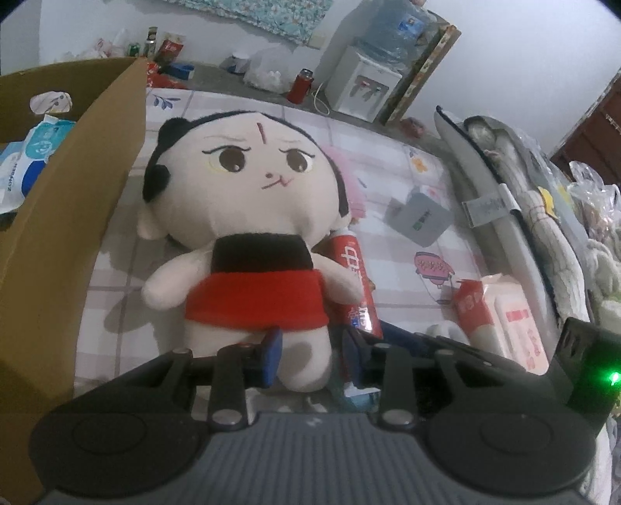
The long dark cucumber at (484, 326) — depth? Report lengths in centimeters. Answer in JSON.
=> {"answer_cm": null}
